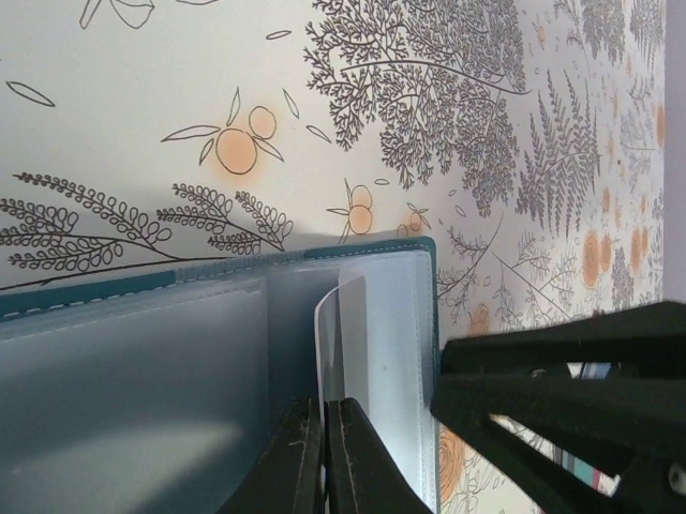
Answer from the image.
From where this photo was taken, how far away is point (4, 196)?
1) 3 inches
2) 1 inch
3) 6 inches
1

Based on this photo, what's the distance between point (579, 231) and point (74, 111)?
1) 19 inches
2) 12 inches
2

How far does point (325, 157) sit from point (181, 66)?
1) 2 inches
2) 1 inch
1

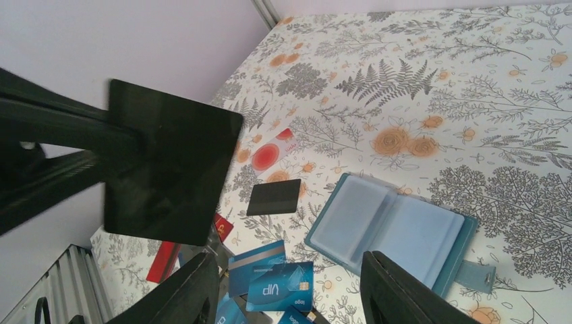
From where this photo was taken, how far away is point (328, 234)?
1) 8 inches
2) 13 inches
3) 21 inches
2

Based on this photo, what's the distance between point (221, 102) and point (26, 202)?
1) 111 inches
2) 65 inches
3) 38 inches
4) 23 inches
4

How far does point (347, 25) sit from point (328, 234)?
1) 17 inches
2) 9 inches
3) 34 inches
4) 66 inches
1

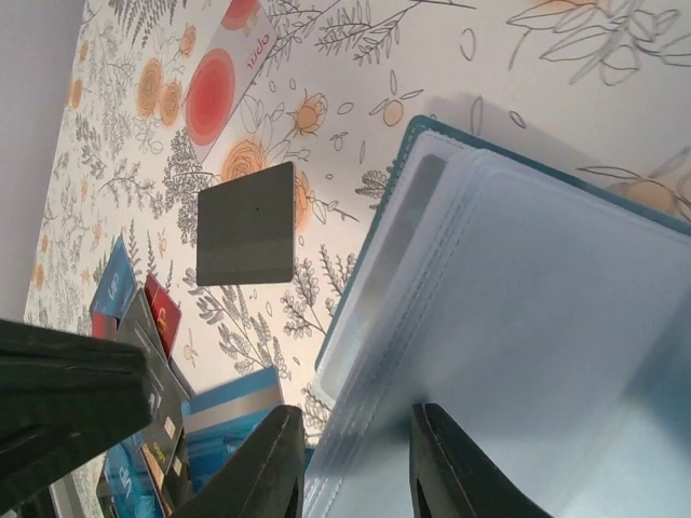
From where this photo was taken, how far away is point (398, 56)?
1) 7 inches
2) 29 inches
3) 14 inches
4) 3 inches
1

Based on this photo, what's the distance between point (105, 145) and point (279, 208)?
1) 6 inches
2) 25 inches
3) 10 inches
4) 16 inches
3

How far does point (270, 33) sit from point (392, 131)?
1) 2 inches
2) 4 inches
2

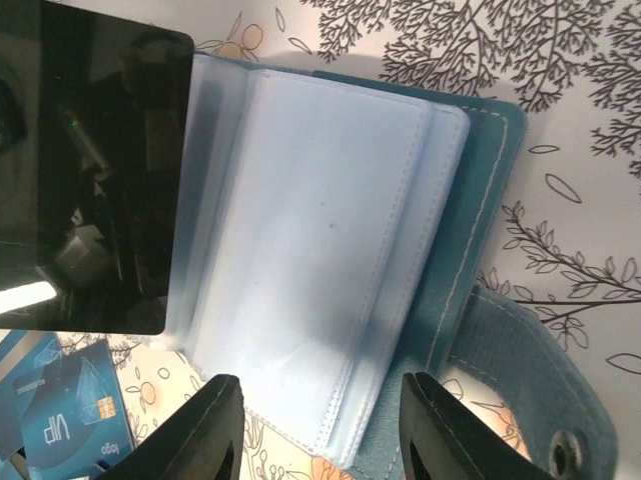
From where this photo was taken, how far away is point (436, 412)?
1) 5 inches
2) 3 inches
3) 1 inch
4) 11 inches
2

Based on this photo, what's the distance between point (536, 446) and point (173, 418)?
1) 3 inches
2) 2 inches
1

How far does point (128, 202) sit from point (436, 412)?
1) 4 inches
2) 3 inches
1

